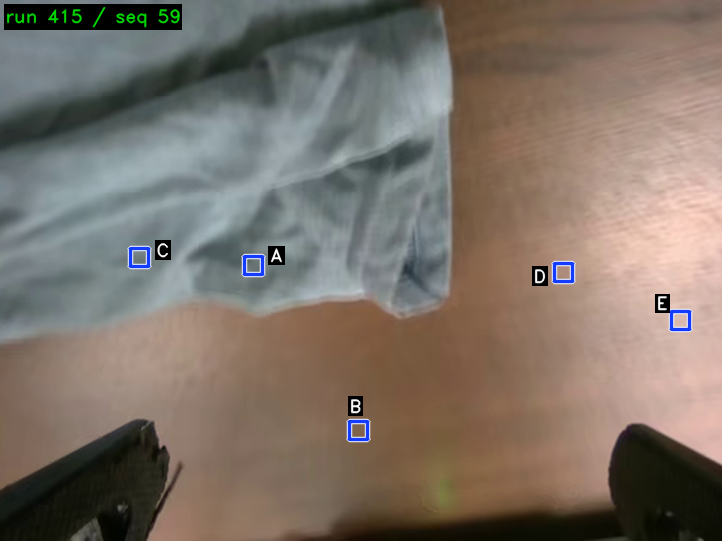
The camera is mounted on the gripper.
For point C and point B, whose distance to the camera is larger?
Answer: It's point B.
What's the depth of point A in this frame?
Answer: 22.4 cm, roughly.
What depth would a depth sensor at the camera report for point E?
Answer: The depth is 22.8 cm.
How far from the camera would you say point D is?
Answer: 21.7 cm or so.
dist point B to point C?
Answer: They're about 16.0 cm apart.
